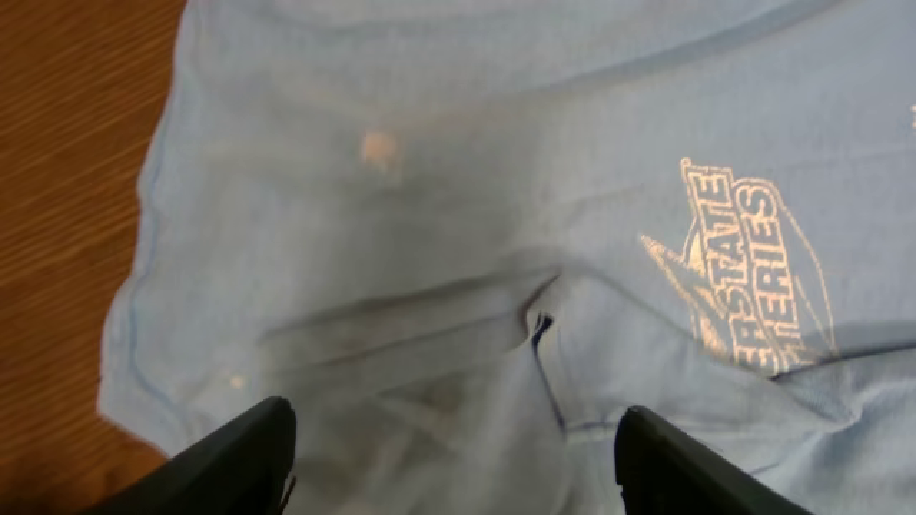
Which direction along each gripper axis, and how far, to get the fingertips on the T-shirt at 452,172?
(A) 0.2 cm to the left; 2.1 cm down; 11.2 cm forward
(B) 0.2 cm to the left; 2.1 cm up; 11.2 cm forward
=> B
